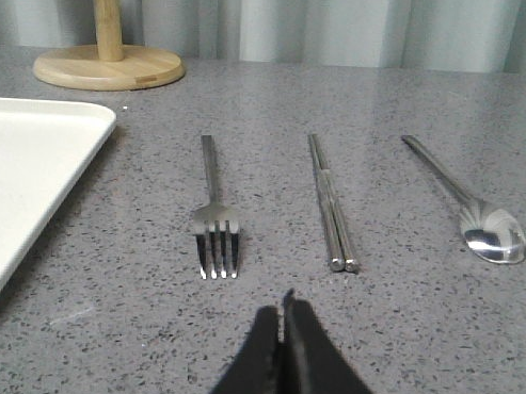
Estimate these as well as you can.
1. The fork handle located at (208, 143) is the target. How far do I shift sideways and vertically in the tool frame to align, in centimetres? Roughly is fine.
Left 6 cm, then down 3 cm
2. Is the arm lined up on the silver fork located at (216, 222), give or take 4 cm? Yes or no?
No
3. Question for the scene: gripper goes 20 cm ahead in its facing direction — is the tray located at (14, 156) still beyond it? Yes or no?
Yes
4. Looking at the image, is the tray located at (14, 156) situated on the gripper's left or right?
Left
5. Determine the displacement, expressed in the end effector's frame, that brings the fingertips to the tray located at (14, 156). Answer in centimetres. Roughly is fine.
Left 18 cm, then down 3 cm, then forward 24 cm
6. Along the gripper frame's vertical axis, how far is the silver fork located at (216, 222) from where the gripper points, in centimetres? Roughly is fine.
Down 4 cm
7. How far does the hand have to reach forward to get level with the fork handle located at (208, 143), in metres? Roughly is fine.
Around 0.29 m
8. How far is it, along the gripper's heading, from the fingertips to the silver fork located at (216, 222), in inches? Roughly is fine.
Around 7 in
